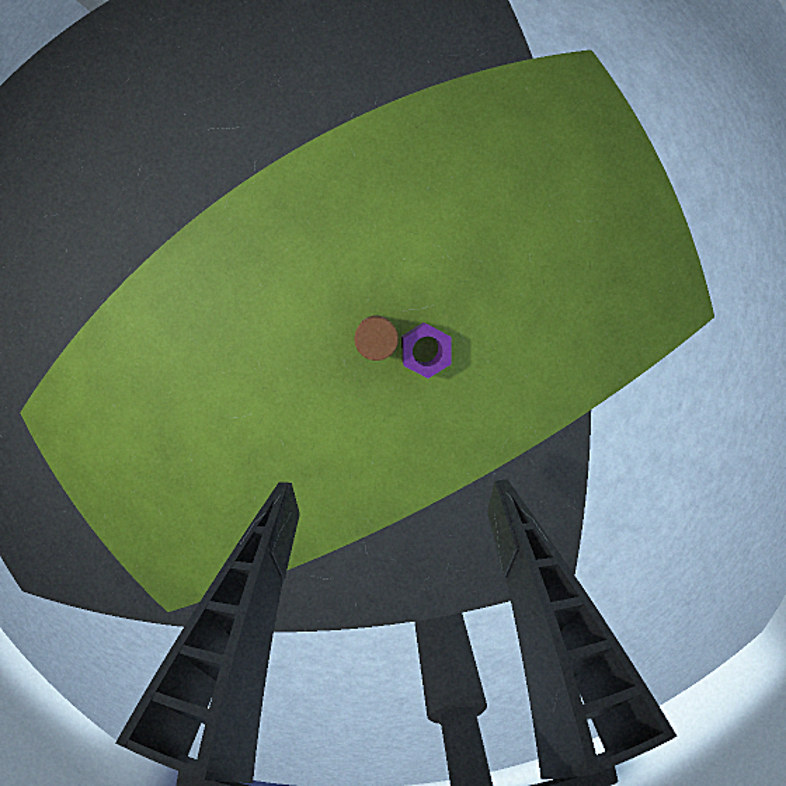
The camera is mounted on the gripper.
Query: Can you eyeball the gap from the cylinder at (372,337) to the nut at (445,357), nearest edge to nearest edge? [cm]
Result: 0.4
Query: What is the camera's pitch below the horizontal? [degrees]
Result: 75
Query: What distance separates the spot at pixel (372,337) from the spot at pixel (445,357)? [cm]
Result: 5.3
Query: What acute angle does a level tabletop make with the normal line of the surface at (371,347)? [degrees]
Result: 90
